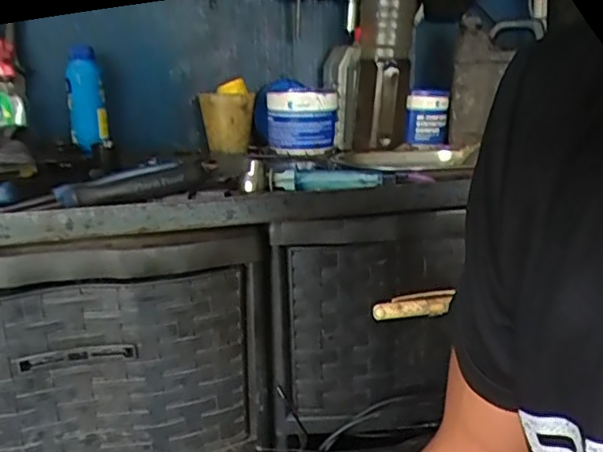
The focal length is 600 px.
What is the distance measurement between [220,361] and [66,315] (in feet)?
0.472

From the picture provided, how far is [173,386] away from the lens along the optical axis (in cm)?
55.5

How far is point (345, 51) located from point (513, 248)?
655mm

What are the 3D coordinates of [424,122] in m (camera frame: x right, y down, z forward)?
(0.181, -0.153, 0.880)

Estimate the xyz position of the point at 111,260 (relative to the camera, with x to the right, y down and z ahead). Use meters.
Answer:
(-0.161, 0.029, 0.510)

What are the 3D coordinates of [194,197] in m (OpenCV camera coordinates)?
(-0.094, -0.025, 0.525)

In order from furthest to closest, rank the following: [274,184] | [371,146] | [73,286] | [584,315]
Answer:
[371,146]
[274,184]
[73,286]
[584,315]

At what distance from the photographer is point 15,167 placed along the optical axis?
2.016ft

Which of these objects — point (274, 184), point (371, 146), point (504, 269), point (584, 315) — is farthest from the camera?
point (371, 146)

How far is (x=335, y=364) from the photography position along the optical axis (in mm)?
613

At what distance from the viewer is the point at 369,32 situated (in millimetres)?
818

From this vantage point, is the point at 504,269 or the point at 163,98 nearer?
the point at 504,269

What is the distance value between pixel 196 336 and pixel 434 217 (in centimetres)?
25.2

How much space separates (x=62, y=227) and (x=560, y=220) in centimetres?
38.3

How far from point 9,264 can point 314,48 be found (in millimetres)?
565

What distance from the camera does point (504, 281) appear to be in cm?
28.3

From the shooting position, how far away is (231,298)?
21.81 inches

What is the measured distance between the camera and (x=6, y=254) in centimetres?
48.7

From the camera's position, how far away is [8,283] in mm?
500

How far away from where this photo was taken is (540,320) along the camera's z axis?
0.260 metres

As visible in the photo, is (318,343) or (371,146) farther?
(371,146)

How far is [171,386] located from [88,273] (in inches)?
5.22
